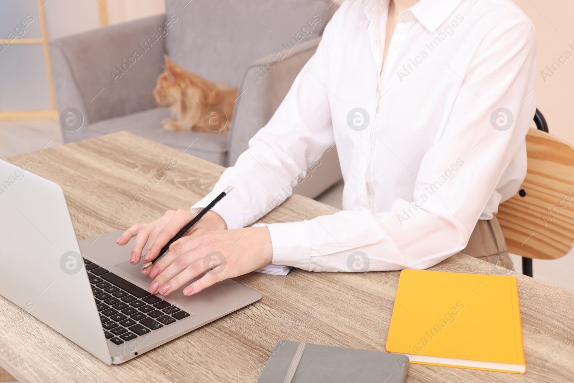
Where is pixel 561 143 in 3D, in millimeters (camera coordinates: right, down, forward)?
(520, -90, 997)

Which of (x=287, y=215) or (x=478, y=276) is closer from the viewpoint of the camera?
(x=478, y=276)

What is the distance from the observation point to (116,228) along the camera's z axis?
2.88ft

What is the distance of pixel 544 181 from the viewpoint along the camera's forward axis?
1.02 meters

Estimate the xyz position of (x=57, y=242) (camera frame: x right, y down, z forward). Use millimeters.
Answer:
(-222, 50, 512)

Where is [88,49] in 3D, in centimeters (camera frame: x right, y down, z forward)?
(-87, -62, 232)

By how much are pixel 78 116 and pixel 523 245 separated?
1.88 metres

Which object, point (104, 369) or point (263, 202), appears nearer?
point (104, 369)

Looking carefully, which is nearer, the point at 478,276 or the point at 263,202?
the point at 478,276

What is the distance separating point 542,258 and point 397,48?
1.68 feet

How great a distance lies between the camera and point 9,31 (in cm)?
356

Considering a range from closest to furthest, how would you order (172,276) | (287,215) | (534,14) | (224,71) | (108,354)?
(108,354) → (172,276) → (287,215) → (534,14) → (224,71)

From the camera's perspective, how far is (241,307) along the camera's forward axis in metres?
0.68

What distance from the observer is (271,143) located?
109 cm

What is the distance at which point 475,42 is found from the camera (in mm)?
878

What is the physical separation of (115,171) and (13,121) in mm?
3067

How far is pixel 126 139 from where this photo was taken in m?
1.26

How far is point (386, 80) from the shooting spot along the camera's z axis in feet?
3.28

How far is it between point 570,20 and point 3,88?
3467 millimetres

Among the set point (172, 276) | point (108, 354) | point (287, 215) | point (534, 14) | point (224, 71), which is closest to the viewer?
point (108, 354)

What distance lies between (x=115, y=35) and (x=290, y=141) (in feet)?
5.50

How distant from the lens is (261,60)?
1.98 meters

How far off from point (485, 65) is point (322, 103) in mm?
360
